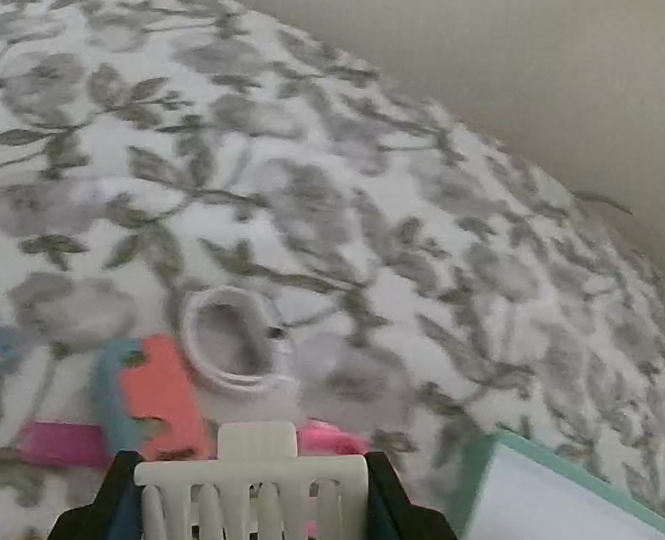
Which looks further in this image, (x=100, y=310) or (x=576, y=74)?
(x=576, y=74)

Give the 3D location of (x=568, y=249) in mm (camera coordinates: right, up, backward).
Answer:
(209, 22, -424)

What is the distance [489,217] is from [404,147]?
8.6 centimetres

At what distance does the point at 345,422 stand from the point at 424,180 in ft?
0.666

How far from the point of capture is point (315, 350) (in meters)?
0.278

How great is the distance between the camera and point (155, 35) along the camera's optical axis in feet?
1.210

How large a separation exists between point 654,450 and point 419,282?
0.260 meters

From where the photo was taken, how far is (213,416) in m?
0.238

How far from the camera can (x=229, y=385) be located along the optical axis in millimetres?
233

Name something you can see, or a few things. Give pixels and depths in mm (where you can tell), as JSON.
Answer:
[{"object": "white band", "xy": [242, 338]}, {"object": "magenta bar", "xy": [59, 444], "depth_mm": 195}, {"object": "bed", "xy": [97, 107], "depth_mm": 310}]

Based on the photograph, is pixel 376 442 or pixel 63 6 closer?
pixel 376 442

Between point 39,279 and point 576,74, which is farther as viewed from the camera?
point 576,74

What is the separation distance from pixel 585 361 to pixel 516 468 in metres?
0.124

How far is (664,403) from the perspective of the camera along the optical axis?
15.36 inches

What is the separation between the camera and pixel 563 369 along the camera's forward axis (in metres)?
0.348

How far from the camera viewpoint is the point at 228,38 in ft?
1.298

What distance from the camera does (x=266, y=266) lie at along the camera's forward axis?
0.294 m

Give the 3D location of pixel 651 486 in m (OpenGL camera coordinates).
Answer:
(0.270, -0.162, -0.338)
